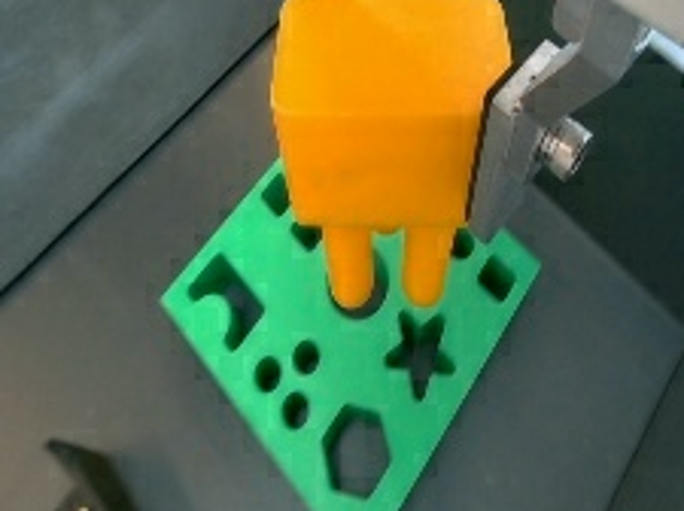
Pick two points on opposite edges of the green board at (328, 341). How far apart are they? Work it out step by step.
Real size ≈ 23.9 cm
Opposite edges: (191, 261), (453, 415)
Size in the image = √((453 - 191)² + (415 - 261)²) = 304 px
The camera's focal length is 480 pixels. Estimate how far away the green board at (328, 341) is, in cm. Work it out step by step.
Depth = focal length × real size / size in the image = 480 × 23.9 / 304 = 37.7 cm
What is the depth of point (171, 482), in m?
0.39
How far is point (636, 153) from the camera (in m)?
0.39
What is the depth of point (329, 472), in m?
0.36
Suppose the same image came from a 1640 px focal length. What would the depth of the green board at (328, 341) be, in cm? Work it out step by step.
Depth = focal length × real size / size in the image = 1640 × 23.9 / 304 = 128.9 cm
